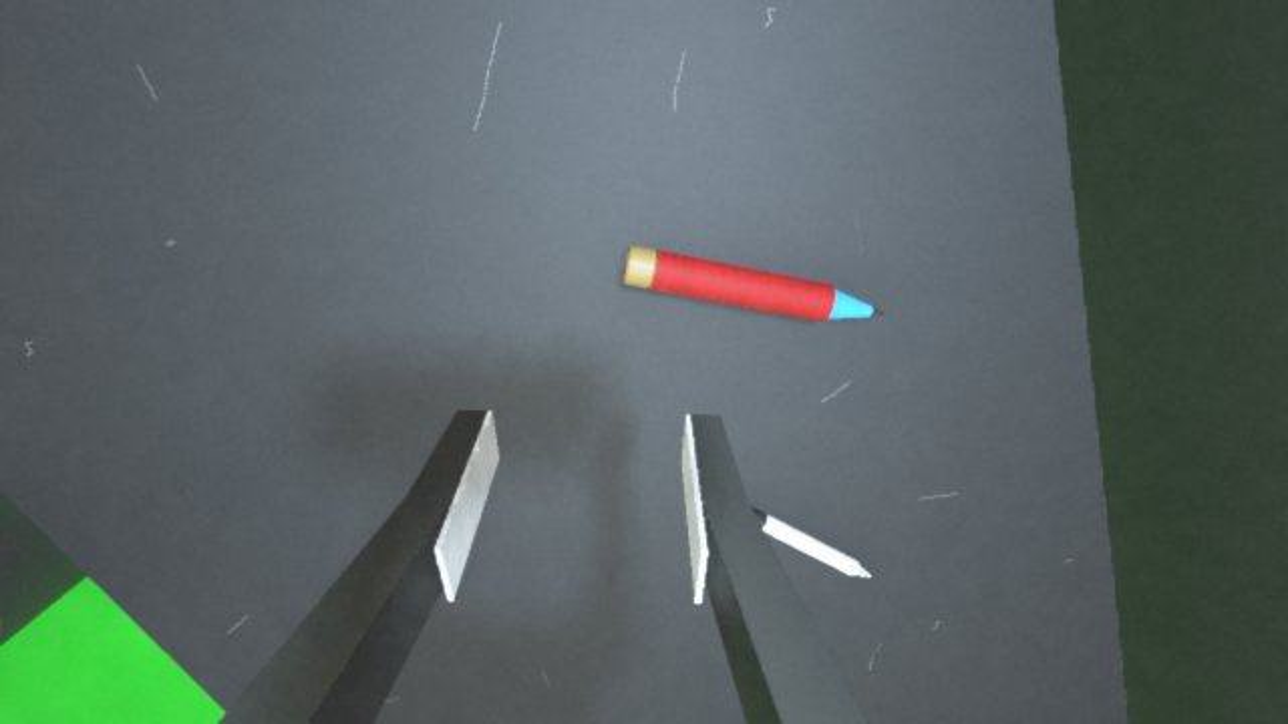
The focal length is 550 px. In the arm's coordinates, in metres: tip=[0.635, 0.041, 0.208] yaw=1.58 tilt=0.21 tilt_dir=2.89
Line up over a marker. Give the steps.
Marker: pixel (739, 286)
Where the gripper would land: (597, 308)
Gap right in the image ≈ 0.060 m
Gap up in the image ≈ 0.013 m
Image right, in the arm's axes = (cos(yaw), sin(yaw)) = (cos(1.58), sin(1.58)) = (-0.009, 1.000)
Image up, in the arm's axes = (-sin(yaw), cos(yaw)) = (-1.000, -0.009)
Move = gap right × image right + gap up × image up = 0.060 × (-0.009, 1.000) + 0.013 × (-1.000, -0.009) = (-0.014, 0.060) m
Goal = tip + move = (0.635, 0.041) + (-0.014, 0.060) = (0.621, 0.101) m
Length of the move = √((-0.014)² + 0.060²) = 0.062 m
Already lined up (within 0.02 m)? 0.062 ≥ 0.02, so no
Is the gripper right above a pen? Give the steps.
Pen: pixel (810, 544)
Where the gripper would land: (597, 308)
Gap right in the image ≈ 0.111 m
Gap up in the image ≈ -0.126 m
Image right, in the arm's axes = (cos(yaw), sin(yaw)) = (cos(1.58), sin(1.58)) = (-0.009, 1.000)
Image up, in the arm's axes = (-sin(yaw), cos(yaw)) = (-1.000, -0.009)
Move = gap right × image right + gap up × image up = 0.111 × (-0.009, 1.000) + (-0.126) × (-1.000, -0.009) = (0.125, 0.112) m
Goal = tip + move = (0.635, 0.041) + (0.125, 0.112) = (0.760, 0.153) m
Length of the move = √(0.125² + 0.112²) = 0.168 m
Lined up (within 0.02 m)? 0.168 ≥ 0.02, so no
